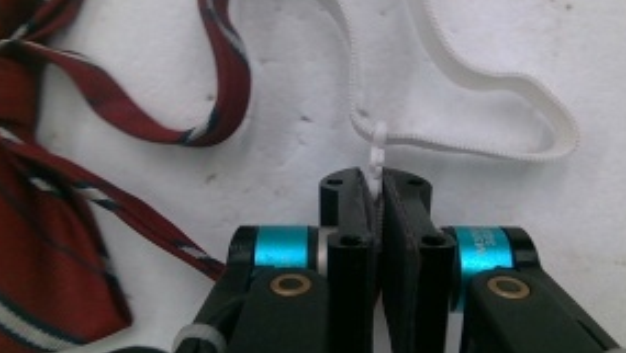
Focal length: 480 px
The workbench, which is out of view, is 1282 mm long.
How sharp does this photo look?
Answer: The photo is a bit soft and grainy, without much fine detail.
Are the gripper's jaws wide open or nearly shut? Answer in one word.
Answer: Shut
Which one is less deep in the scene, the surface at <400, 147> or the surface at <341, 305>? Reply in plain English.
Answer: The surface at <400, 147> and the surface at <341, 305> differ in depth, and the closer of them is the surface at <341, 305>.
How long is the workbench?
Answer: The workbench is 1282 mm long.
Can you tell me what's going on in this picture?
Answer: A black gripper with shiny blue parts is at a small white piece on a white strap, with dark red striped fabric lying to the left on a white surface.
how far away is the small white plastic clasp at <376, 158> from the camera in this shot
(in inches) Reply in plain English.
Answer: The small white plastic clasp at <376, 158> is at a depth of 4.1 in.
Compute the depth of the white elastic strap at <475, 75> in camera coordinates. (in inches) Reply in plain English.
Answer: The photo places the white elastic strap at <475, 75> at a depth of 4.4 in.
